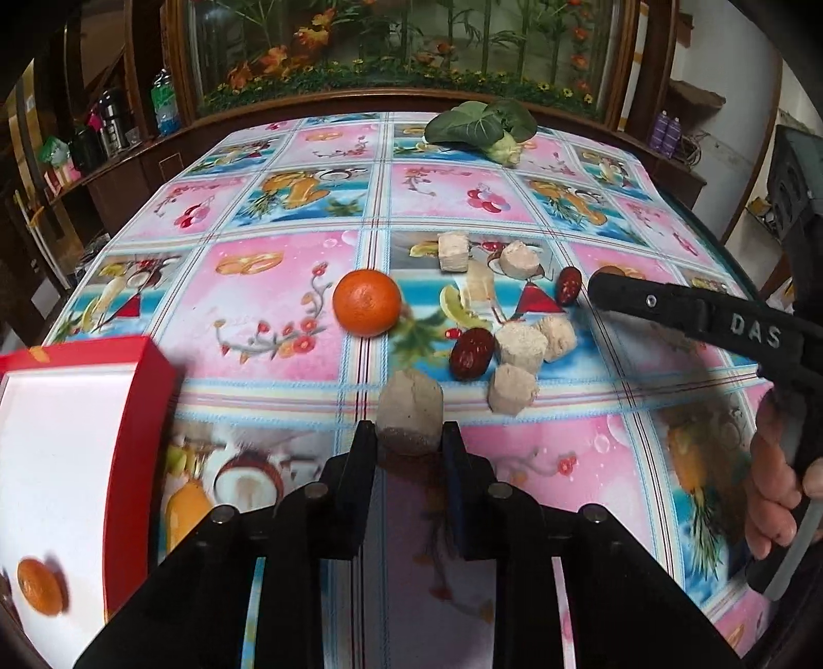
The straight-line distance between the beige chunk located at [410, 417] and the orange mandarin located at [367, 302] is 0.059m.
In reality, the orange mandarin is 0.034m wide.
The red box located at [149, 412] and the leafy green vegetable located at [481, 126] are 0.417m apart.
